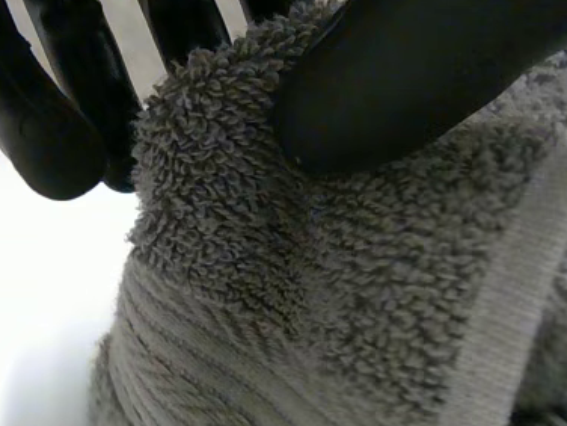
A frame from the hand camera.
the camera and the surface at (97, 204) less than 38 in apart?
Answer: yep
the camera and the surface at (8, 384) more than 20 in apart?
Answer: nope
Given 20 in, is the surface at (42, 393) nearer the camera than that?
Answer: yep
